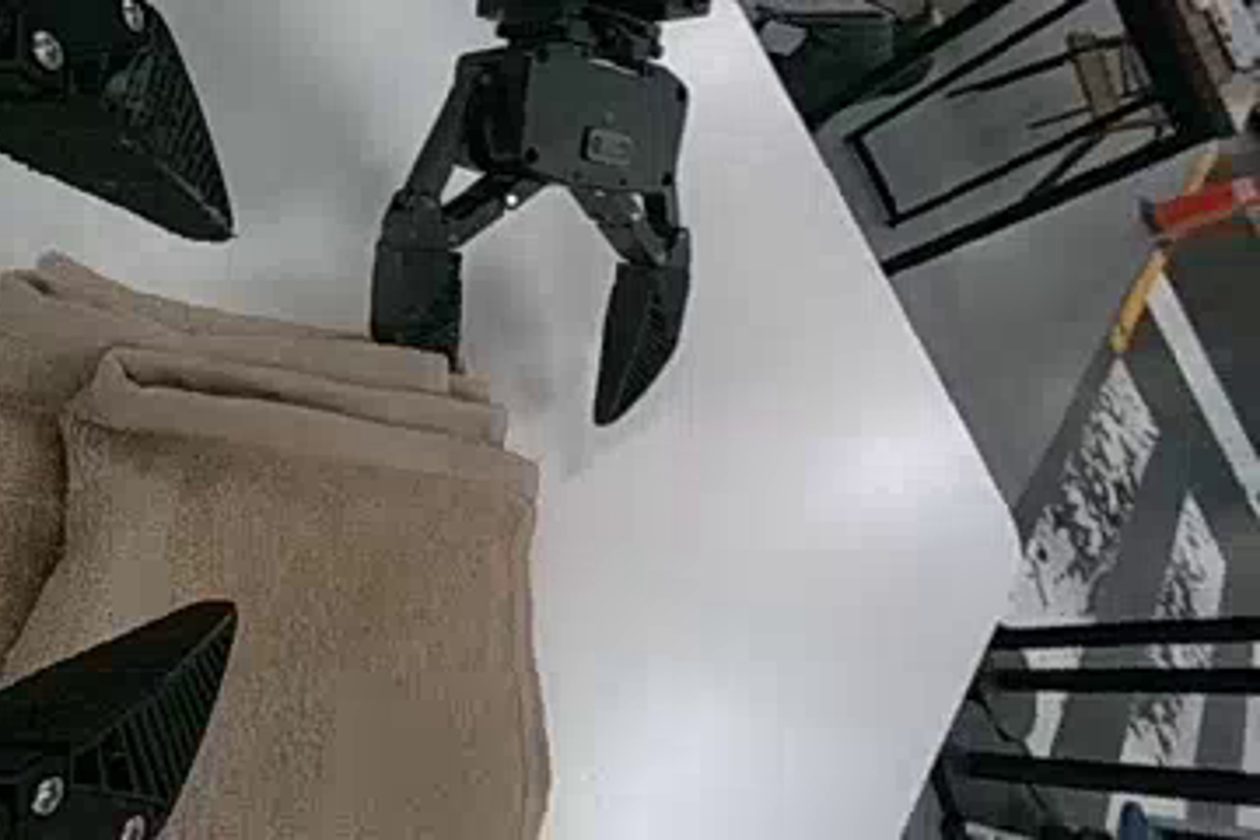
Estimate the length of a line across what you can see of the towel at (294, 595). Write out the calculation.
True size: about 16.4 cm
Edge pixels: (40, 595), (526, 595)
Size in pixels = 526 - 40 = 486 px
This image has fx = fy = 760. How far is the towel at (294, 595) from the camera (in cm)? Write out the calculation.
Depth = focal length * true size / size in pixels = 760 * 16.4 / 486 = 25.6 cm
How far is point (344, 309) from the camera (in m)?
0.333
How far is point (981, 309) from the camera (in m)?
2.836
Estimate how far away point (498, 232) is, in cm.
39.7
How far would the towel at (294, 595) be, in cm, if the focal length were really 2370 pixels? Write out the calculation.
Depth = focal length * true size / size in pixels = 2370 * 16.4 / 486 = 80.0 cm
